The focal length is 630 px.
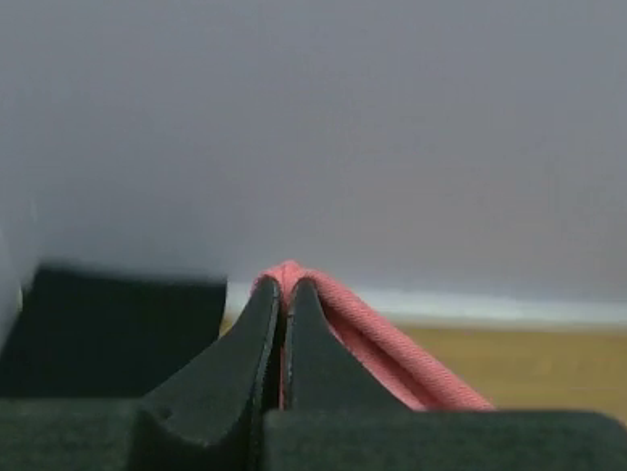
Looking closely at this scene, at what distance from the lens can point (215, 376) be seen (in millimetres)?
89

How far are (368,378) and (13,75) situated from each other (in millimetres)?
631

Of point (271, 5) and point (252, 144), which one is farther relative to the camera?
point (252, 144)

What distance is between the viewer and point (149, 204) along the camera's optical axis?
71.5cm

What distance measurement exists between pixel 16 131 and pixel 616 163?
2.125 ft

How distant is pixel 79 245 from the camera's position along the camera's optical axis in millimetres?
750

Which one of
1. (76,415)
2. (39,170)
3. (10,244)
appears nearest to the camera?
(76,415)

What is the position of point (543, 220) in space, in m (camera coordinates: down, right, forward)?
(-0.018, 0.271, 0.742)

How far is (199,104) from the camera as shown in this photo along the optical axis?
63.9 cm

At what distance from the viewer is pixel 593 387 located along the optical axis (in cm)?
79.2

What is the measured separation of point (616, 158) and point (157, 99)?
499 mm

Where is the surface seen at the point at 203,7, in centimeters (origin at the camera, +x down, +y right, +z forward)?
(-21.1, -10.2, 57.6)

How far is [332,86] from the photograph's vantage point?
62.9cm

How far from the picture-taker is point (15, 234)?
2.413ft

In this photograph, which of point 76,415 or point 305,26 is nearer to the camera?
point 76,415

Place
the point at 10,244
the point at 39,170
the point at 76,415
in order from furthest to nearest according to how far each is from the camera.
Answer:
the point at 10,244 → the point at 39,170 → the point at 76,415

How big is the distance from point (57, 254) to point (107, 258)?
2.34 inches

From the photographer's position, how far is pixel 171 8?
577 mm

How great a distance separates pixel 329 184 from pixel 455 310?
0.261 m

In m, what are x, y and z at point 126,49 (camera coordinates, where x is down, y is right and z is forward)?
(-0.179, -0.180, 0.599)

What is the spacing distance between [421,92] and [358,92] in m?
0.064

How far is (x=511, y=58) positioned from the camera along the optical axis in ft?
2.024
